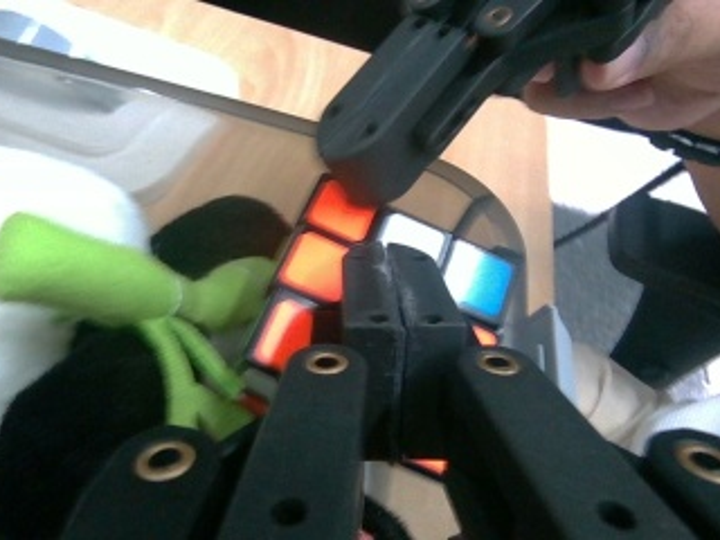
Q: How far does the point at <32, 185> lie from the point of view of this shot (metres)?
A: 0.137 m.
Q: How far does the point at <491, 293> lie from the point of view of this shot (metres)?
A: 0.114 m.
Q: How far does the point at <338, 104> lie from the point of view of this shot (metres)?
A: 0.112 m.
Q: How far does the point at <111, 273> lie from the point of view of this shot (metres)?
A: 0.104 m.
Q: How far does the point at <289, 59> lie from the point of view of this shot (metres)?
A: 0.413 m.
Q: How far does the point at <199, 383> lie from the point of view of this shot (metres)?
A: 0.112 m.
